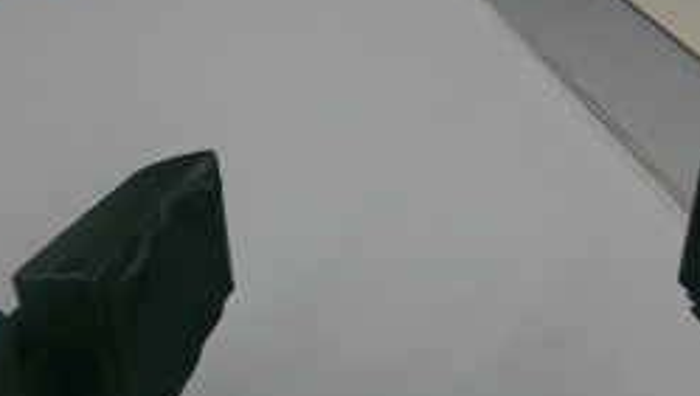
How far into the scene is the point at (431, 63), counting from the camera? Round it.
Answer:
28 cm.
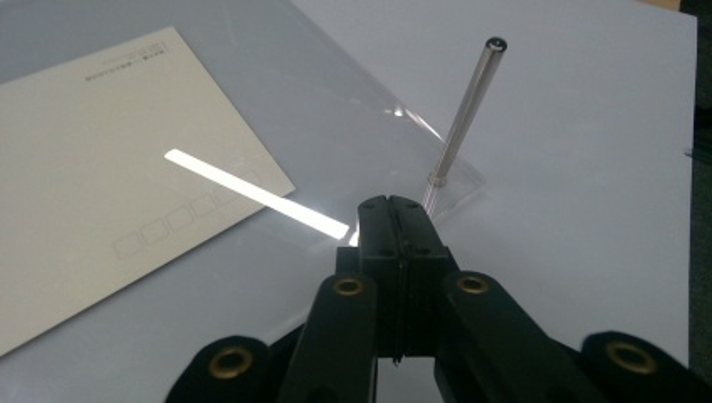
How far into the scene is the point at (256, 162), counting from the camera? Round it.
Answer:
16 cm.
